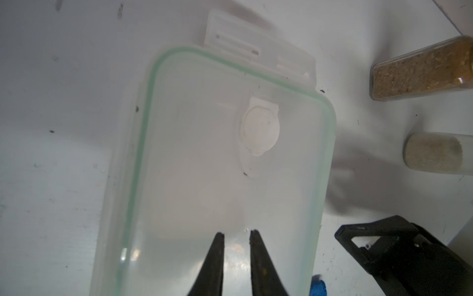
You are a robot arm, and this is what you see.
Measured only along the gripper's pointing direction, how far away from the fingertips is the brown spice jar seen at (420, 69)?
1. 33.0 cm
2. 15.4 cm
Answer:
2
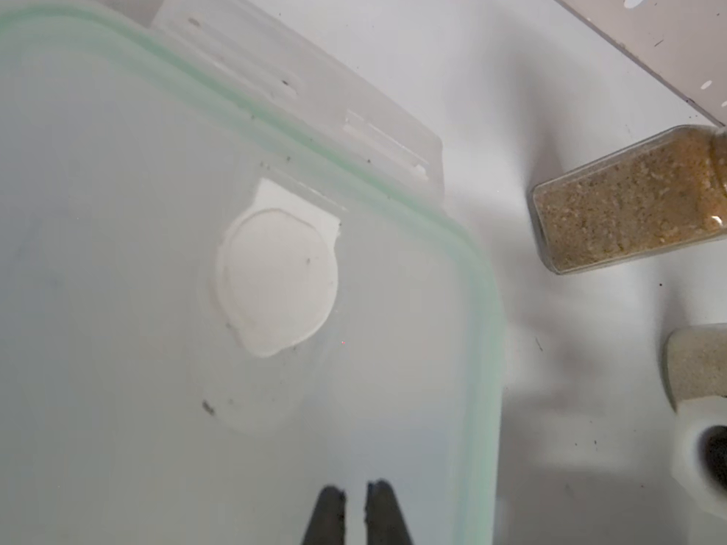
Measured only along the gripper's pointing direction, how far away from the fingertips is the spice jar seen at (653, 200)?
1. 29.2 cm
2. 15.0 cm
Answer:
2
